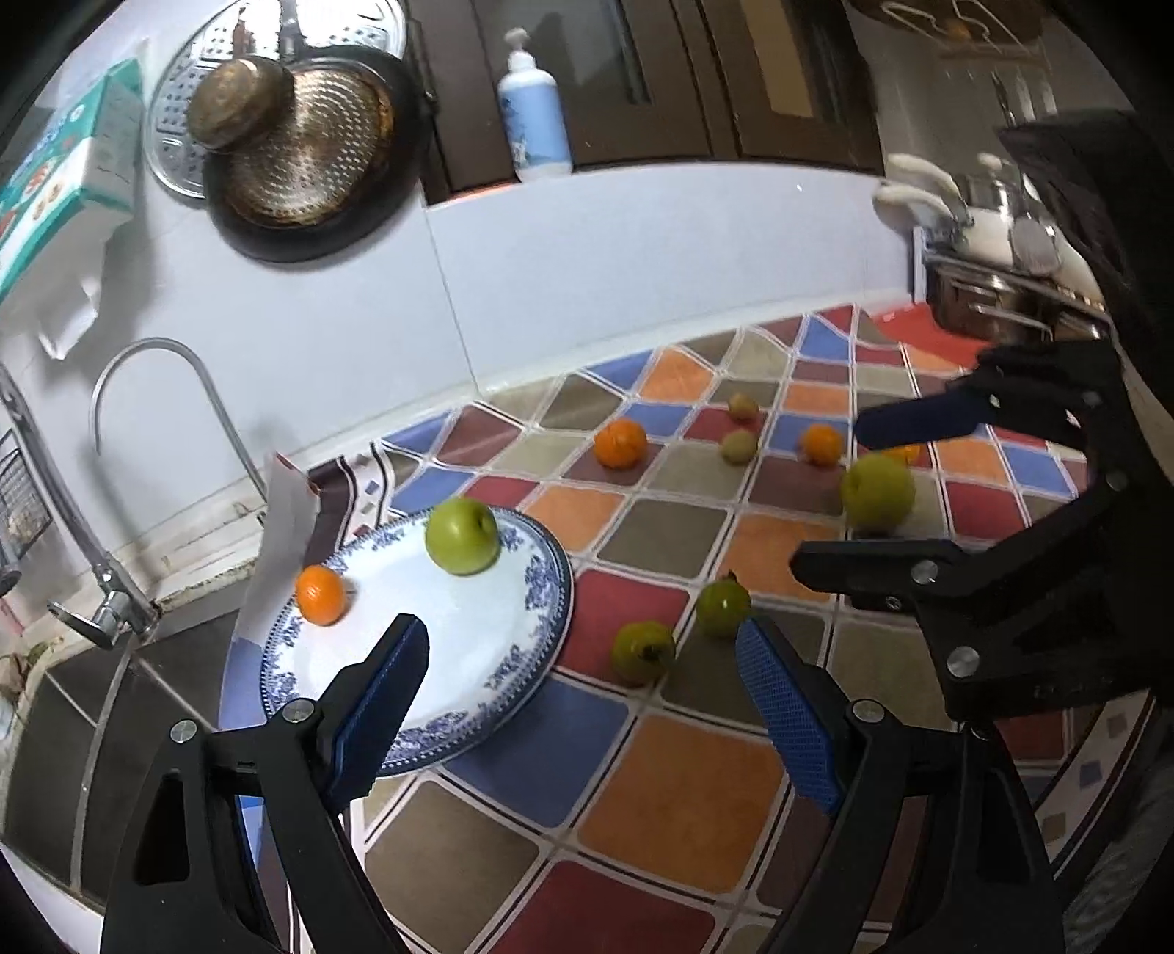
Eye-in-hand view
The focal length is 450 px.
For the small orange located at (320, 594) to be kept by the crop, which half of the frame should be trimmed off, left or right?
Right

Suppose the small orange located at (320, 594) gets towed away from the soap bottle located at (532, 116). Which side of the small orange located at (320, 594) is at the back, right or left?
Right

